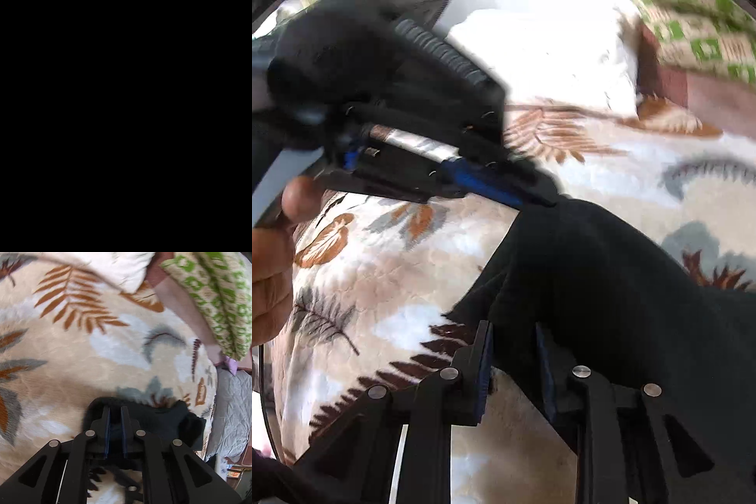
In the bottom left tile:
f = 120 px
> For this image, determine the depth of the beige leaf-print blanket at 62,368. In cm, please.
About 12.2 centimetres.
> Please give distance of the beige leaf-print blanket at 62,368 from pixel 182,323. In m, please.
~0.401 metres
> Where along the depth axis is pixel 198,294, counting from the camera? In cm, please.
The depth is 20.5 centimetres.
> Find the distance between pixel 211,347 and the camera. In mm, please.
Around 464 millimetres.
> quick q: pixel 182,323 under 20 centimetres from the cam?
No
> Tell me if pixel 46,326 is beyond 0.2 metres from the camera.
No
